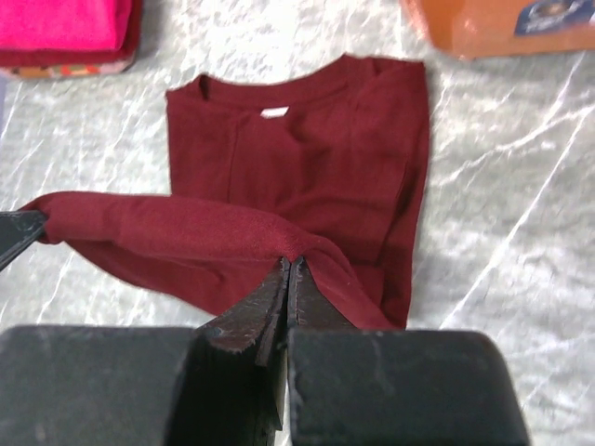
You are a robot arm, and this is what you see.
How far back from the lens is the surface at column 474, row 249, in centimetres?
roughly 28.2 cm
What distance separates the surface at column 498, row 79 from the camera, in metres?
roughly 0.277 m
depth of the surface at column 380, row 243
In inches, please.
roughly 11.9 in
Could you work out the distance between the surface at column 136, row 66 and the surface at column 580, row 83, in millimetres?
roughly 443 mm
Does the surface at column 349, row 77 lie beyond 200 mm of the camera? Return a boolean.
true
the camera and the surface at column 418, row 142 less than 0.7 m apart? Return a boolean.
true
